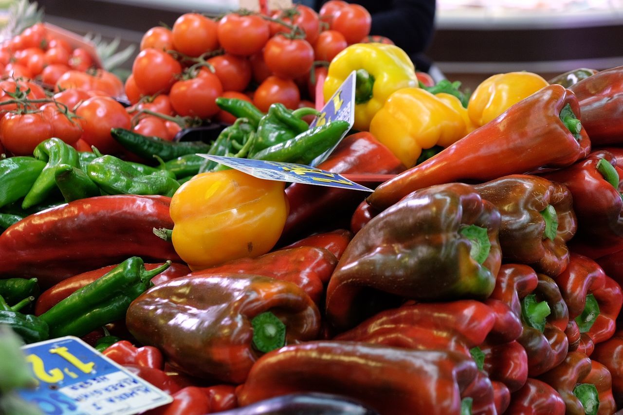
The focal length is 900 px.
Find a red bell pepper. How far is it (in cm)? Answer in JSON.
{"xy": [502, 146], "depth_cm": 66.9}
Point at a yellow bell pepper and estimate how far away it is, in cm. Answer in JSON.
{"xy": [227, 217], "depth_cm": 68.1}
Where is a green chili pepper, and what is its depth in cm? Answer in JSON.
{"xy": [101, 299], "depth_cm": 66.9}
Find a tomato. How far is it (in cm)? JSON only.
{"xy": [102, 122], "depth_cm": 97.8}
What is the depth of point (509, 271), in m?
0.603
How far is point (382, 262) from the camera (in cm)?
58.2
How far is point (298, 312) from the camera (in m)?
0.598
